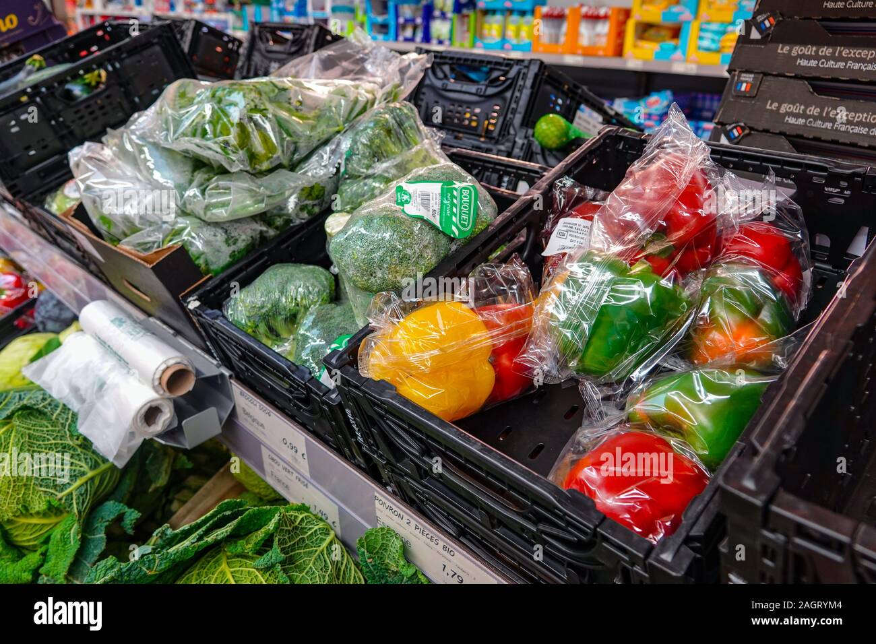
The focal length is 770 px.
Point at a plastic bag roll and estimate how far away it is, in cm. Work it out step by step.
Location: (102, 397)
Edges: (50, 353), (153, 436)
Apparent size = √((153 - 50)² + (436 - 353)²) = 132 px
Real size ≈ 15.3 cm
Distance = focal length · real size / apparent size = 770 · 15.3 / 132 = 89.2 cm
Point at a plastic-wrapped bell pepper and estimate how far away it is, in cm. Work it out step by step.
Location: (700, 407)
Edges: (627, 411), (759, 404)
Apparent size = √((759 - 627)² + (411 - 404)²) = 132 px
Real size ≈ 10.3 cm
Distance = focal length · real size / apparent size = 770 · 10.3 / 132 = 60.1 cm
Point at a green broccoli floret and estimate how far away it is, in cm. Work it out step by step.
Location: (400, 236)
Edges: (341, 271), (481, 187)
Apparent size = √((481 - 341)² + (271 - 187)²) = 163 px
Real size ≈ 15.8 cm
Distance = focal length · real size / apparent size = 770 · 15.8 / 163 = 74.6 cm
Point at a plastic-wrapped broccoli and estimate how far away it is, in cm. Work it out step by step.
Location: (256, 118)
Edges: (149, 127), (375, 102)
Apparent size = √((375 - 149)² + (127 - 102)²) = 227 px
Real size ≈ 28.0 cm
Distance = focal length · real size / apparent size = 770 · 28.0 / 227 = 95.0 cm
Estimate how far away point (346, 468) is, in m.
0.750
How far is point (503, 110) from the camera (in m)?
1.168
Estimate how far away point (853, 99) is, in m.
0.913
